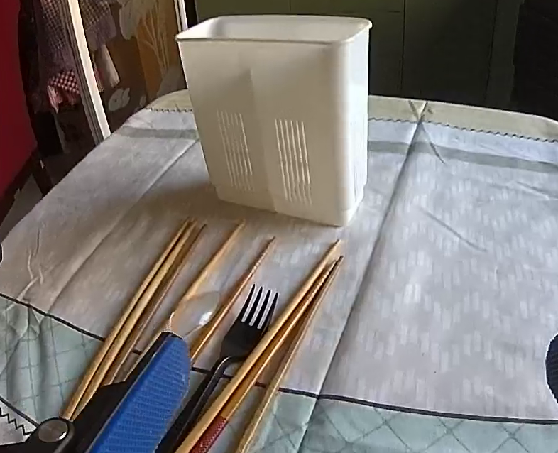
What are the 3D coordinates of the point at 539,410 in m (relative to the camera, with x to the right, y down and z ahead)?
(0.148, 0.112, 0.208)

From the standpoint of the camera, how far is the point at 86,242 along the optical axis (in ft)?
1.278

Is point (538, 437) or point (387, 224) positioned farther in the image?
point (387, 224)

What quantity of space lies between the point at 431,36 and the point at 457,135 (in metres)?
1.446

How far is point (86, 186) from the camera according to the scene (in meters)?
0.469

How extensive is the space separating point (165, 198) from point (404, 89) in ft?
5.437

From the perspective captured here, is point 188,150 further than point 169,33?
No

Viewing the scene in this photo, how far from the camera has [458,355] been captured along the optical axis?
0.251 metres

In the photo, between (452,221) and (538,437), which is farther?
(452,221)

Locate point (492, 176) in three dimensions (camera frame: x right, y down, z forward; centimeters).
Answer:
(20.5, -4.9, 38.5)

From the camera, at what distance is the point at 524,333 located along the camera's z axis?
9.87 inches

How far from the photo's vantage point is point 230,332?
0.290m

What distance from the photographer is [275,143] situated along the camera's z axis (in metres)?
0.328

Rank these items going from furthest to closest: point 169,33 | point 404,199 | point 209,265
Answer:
1. point 169,33
2. point 404,199
3. point 209,265

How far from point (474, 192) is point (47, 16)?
1.255 metres

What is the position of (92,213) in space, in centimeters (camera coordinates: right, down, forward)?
(-19.5, -1.3, 42.5)

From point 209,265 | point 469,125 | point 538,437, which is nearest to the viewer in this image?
point 538,437

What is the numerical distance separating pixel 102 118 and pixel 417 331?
100.4 centimetres

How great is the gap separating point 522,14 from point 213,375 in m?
1.577

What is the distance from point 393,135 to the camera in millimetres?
461

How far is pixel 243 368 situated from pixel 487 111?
0.427 m

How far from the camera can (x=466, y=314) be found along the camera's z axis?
27.4cm

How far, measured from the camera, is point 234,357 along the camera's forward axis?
0.273m
